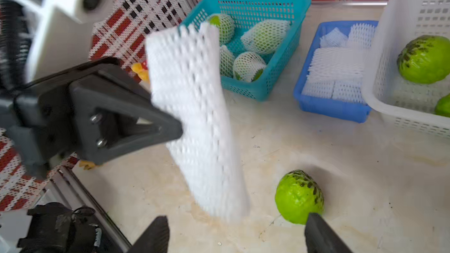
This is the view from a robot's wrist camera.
[request] What lateral correction lines the TCP up with the fruit at (299, 197)?
[A] right by 9.5 centimetres [B] left by 9.5 centimetres
[reply] A
[request] How much more forward travel do the fingers need to be level with the fruit at (299, 197)?
[A] 16.3 centimetres [B] 10.0 centimetres
[reply] A
